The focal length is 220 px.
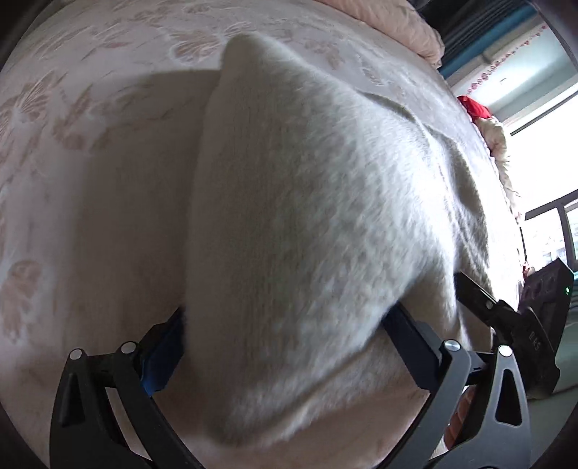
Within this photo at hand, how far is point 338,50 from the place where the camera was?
277 mm

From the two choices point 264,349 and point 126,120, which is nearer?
point 264,349

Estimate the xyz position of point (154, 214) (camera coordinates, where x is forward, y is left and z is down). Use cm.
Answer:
(10.5, 7.3, -1.1)

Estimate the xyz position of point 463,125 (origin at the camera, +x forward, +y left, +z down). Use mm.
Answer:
(564, -660, -412)

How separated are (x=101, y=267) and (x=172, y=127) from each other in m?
0.099

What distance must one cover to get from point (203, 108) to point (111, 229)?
10.6 cm

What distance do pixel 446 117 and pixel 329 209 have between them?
2.167ft

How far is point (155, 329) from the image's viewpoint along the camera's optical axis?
73 millimetres

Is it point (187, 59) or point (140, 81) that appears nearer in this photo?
point (140, 81)

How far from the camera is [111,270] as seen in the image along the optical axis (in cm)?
8.7

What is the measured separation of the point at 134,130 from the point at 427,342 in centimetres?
19.9

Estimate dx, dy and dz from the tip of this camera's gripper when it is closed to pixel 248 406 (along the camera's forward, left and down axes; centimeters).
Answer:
(-6.0, 1.6, 3.7)

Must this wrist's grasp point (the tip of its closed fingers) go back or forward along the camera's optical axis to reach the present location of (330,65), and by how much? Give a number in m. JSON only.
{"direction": "forward", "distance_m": 0.104}

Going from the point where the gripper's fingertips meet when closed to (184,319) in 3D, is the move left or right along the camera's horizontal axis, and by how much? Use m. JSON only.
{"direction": "left", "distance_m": 0.046}

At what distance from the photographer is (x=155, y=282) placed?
9.6 cm

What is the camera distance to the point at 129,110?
112 millimetres

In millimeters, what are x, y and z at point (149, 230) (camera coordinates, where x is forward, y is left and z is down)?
(101, 74, -2)

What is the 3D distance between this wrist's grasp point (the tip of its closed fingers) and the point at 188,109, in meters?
0.146

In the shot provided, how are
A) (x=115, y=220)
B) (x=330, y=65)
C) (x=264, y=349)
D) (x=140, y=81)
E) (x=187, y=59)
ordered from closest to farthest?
(x=264, y=349) → (x=115, y=220) → (x=140, y=81) → (x=187, y=59) → (x=330, y=65)

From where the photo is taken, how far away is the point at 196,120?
0.131 m

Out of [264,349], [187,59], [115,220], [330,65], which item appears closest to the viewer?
[264,349]

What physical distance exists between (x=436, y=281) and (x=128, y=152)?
0.200 meters

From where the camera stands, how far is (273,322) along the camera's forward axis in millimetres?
71

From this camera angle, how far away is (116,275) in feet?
0.286

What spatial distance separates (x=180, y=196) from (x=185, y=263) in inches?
1.52

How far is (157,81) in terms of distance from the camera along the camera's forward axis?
0.417 ft
